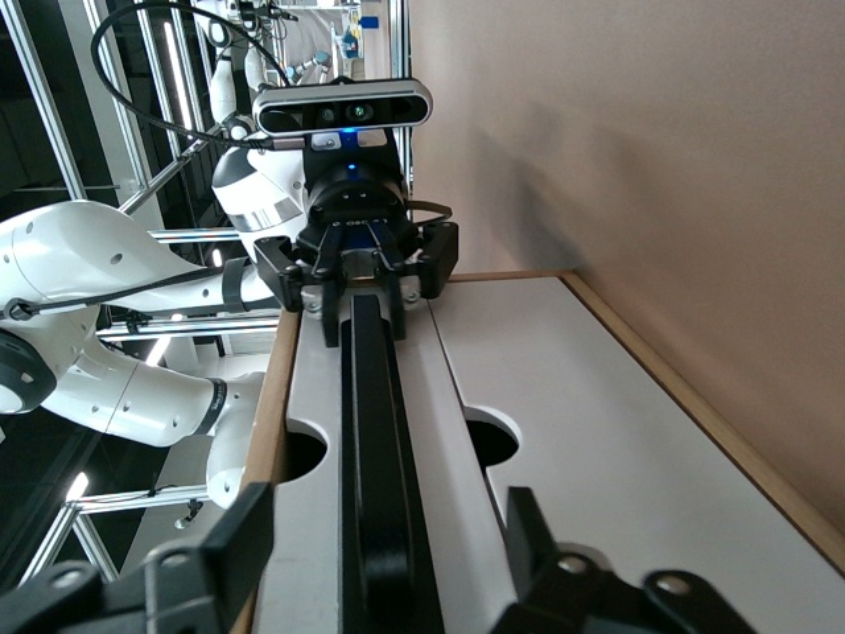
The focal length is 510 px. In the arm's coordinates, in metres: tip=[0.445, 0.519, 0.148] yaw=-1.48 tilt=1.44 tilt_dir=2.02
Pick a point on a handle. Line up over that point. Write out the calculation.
Handle: at (376, 423)
Going straight down, the gripper lands at: (808, 453)
Error right in the picture ≈ -0.019 m
Error up in the picture ≈ 0.018 m
Picture right, in the arm's axes = (cos(yaw), sin(yaw)) = (cos(-1.48), sin(-1.48)) = (0.091, -0.996)
Picture up, in the arm's axes = (-sin(yaw), cos(yaw)) = (0.996, 0.091)
Move = error right × picture right + error up × picture up = -0.019 × (0.091, -0.996) + 0.018 × (0.996, 0.091) = (0.016, 0.021) m
Target = tip + move = (0.445, 0.519) + (0.016, 0.021) = (0.461, 0.540) m
Distance to move = √(0.016² + 0.021²) = 0.026 m
Already lined up (within 0.02 m)? 0.026 ≥ 0.02, so no
